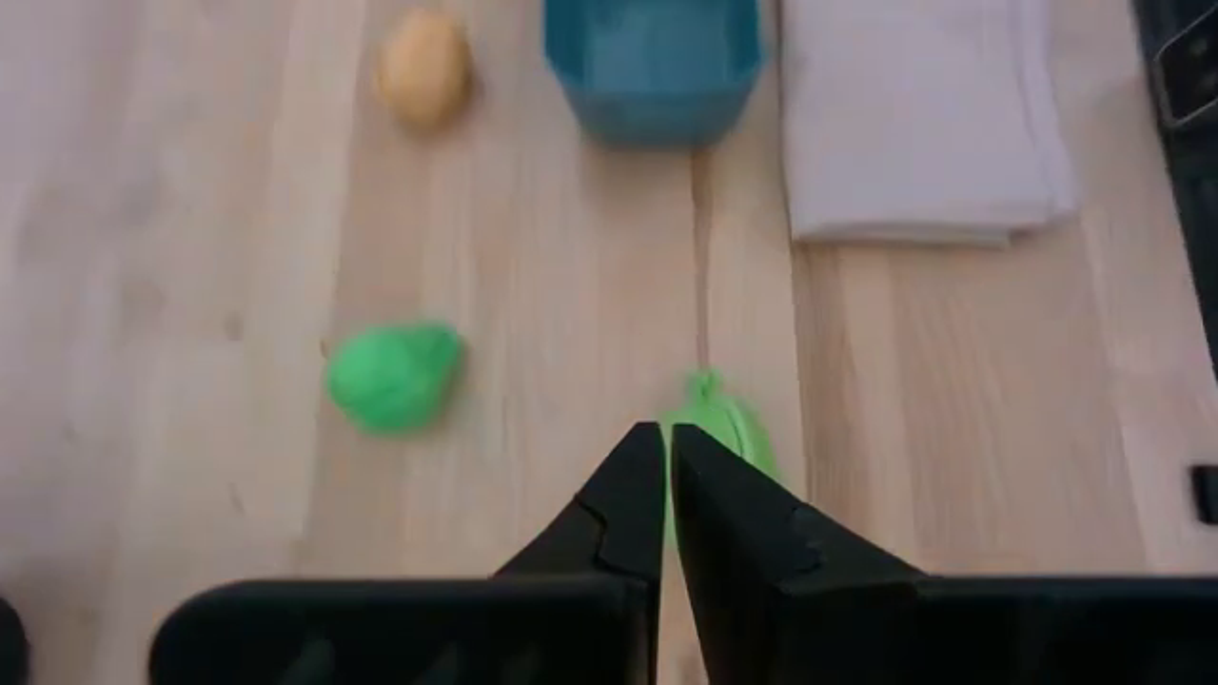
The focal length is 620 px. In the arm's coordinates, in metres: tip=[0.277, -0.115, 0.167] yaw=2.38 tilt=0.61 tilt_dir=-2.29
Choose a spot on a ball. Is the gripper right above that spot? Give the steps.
Ball: pixel (394, 373)
Spot straight below the gripper: (651, 491)
Offset right in the picture: about -0.108 m
Offset up in the picture: about 0.048 m
Picture right, in the arm's axes = (cos(yaw), sin(yaw)) = (cos(2.38), sin(2.38)) = (-0.724, 0.690)
Picture up, in the arm's axes = (-sin(yaw), cos(yaw)) = (-0.690, -0.724)
Move = offset right * picture right + offset up * picture up = -0.108 * (-0.724, 0.690) + 0.048 * (-0.690, -0.724) = (0.045, -0.109) m
Target = tip + move = (0.277, -0.115) + (0.045, -0.109) = (0.322, -0.224) m
Length of the move = sqrt(0.045^2 + (-0.109)^2) = 0.118 m
Lined up (within 0.02 m)? 0.118 >= 0.02, so no
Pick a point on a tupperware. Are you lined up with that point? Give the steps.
Tupperware: pixel (653, 67)
Spot straight below the gripper: (651, 491)
Offset right in the picture: about 0.006 m
Offset up in the picture: about 0.217 m
Picture right, in the arm's axes = (cos(yaw), sin(yaw)) = (cos(2.38), sin(2.38)) = (-0.724, 0.690)
Picture up, in the arm's axes = (-sin(yaw), cos(yaw)) = (-0.690, -0.724)
Move = offset right * picture right + offset up * picture up = 0.006 * (-0.724, 0.690) + 0.217 * (-0.690, -0.724) = (-0.154, -0.153) m
Target = tip + move = (0.277, -0.115) + (-0.154, -0.153) = (0.123, -0.268) m
Length of the move = sqrt((-0.154)^2 + (-0.153)^2) = 0.217 m
Lined up (within 0.02 m)? 0.217 >= 0.02, so no
